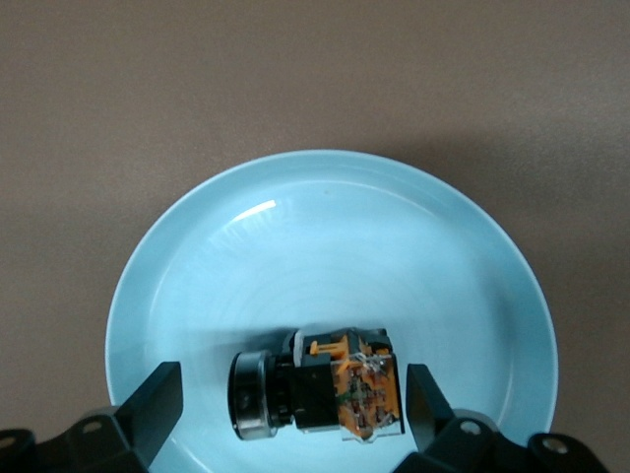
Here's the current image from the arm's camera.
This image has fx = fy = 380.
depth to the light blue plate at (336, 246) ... 15.7cm
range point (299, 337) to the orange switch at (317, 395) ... 2.4cm
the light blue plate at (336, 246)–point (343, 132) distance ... 4.8cm
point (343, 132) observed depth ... 15.9cm
